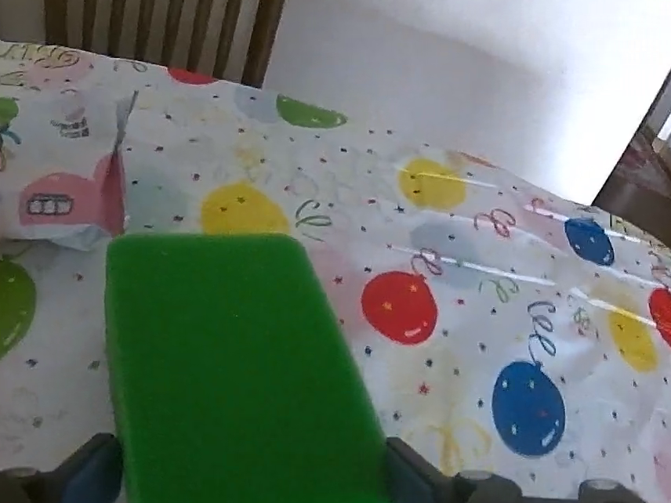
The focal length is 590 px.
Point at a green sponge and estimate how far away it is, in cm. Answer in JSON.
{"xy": [253, 443], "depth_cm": 13.3}
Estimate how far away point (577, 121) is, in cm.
96.8
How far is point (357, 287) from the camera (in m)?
0.251
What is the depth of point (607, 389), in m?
0.240
